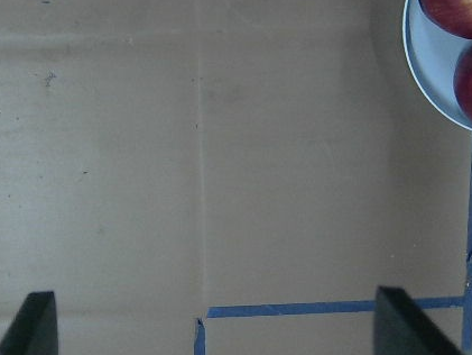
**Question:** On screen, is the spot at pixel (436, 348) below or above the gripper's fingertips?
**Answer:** Below.

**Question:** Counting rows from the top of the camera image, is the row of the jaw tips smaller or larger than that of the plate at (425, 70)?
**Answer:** Larger.

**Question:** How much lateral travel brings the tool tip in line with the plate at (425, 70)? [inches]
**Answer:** Right by 7.4 in.

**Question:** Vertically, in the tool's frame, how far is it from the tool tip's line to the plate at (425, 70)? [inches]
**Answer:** Up by 2.7 in.

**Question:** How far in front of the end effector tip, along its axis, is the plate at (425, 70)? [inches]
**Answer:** About 10.2 in.

